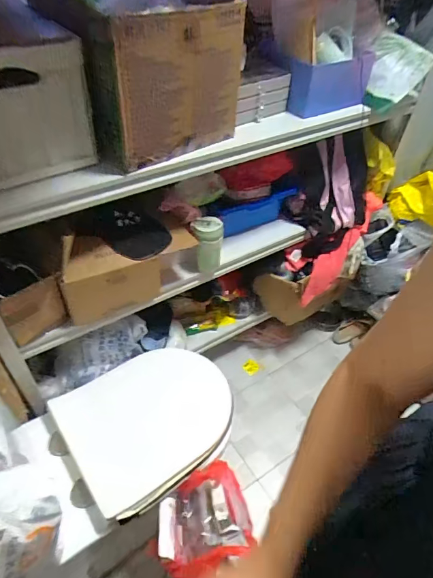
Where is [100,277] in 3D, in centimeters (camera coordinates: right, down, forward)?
(-27.8, -2.9, 93.8)

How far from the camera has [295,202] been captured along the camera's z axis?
1.282m

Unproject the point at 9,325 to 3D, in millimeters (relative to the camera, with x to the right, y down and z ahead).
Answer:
(-474, 83, 898)

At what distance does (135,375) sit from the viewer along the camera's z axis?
1103mm

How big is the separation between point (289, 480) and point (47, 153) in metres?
0.711

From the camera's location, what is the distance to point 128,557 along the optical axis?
1.136 metres

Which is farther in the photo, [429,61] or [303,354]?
[303,354]

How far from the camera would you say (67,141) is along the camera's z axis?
778 mm

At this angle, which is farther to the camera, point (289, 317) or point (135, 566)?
point (289, 317)

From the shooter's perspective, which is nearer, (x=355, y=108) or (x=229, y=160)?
(x=229, y=160)

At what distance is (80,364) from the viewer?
3.766 feet

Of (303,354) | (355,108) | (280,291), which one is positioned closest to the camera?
(355,108)

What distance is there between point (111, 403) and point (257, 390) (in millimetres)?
653

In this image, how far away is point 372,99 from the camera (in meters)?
1.120

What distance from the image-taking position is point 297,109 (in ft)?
3.644

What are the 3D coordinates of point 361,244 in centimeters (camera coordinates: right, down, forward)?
(52.7, -16.2, 142.1)

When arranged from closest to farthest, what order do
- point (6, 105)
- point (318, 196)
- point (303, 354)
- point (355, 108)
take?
point (6, 105) < point (355, 108) < point (318, 196) < point (303, 354)

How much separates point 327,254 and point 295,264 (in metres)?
0.113

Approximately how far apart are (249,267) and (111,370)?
551 millimetres

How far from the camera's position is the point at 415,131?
1.352m

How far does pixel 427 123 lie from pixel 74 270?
1272 mm

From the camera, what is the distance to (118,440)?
3.390 feet

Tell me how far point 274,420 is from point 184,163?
995 millimetres
